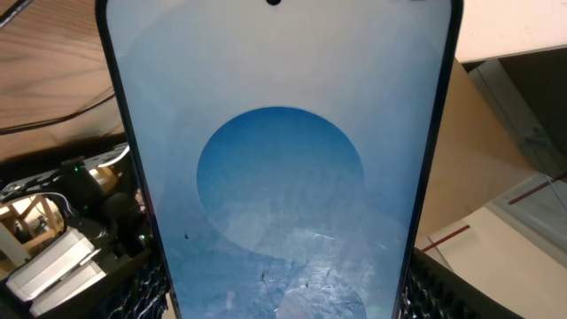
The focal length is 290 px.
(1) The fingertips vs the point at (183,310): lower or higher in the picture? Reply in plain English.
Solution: In the picture, the fingertips appear higher than the point at (183,310).
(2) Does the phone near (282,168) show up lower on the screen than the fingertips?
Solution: No.
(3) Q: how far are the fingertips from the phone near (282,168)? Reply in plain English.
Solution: From the end effector fingertips to the phone near (282,168) it is 0.036 m.
